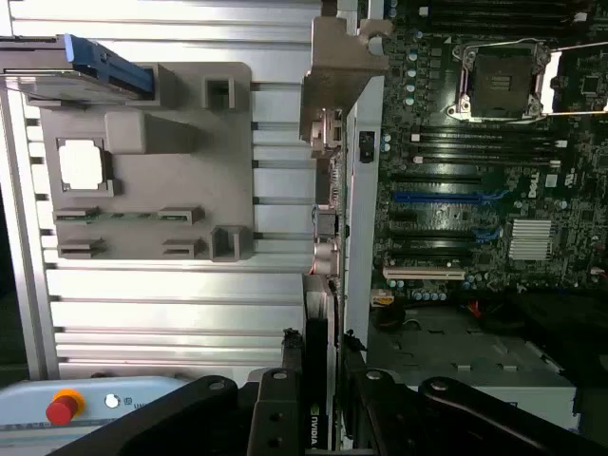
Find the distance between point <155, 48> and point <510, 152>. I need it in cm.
about 36.5 cm

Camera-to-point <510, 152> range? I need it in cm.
about 38.0 cm

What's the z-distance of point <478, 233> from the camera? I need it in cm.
about 39.7 cm

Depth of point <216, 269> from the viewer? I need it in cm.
about 41.1 cm

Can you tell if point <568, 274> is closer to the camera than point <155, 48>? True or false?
false

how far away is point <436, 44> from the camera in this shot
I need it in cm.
about 35.8 cm

